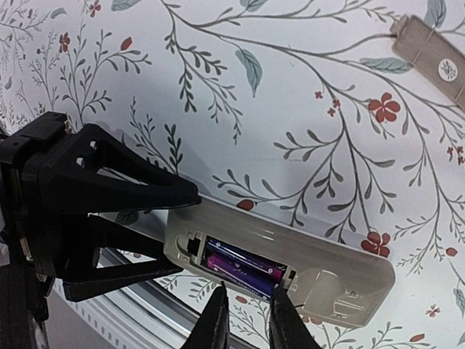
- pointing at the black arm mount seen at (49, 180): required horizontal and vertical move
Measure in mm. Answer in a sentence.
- That's 84 millimetres left and 40 millimetres up.
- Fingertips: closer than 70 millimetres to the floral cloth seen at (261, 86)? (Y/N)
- N
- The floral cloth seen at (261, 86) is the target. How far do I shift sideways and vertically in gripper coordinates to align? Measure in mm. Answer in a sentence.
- It's 8 millimetres right and 63 millimetres up.
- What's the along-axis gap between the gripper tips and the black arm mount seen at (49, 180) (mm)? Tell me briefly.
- About 18 millimetres, forward only.
